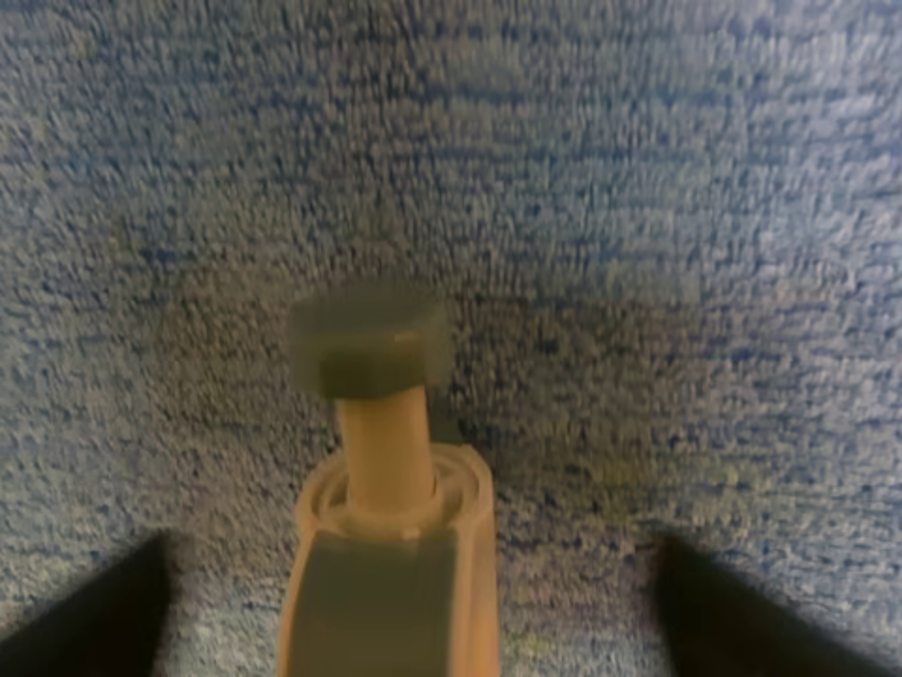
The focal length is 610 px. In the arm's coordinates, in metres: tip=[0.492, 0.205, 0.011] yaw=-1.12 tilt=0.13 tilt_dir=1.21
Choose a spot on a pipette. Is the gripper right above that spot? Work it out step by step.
Pipette: pixel (380, 433)
Going straight down, the gripper lands at: (412, 504)
Error right in the picture ≈ -0.003 m
Error up in the picture ≈ 0.025 m
Picture right, in the arm's axes = (cos(yaw), sin(yaw)) = (cos(-1.12), sin(-1.12)) = (0.436, -0.900)
Picture up, in the arm's axes = (-sin(yaw), cos(yaw)) = (0.900, 0.436)
Move = error right × picture right + error up × picture up = -0.003 × (0.436, -0.900) + 0.025 × (0.900, 0.436) = (0.021, 0.014) m
Goal = tip + move = (0.492, 0.205) + (0.021, 0.014) = (0.513, 0.219) m
Length of the move = √(0.021² + 0.014²) = 0.025 m
Lined up (within 0.02 m)? 0.025 ≥ 0.02, so no
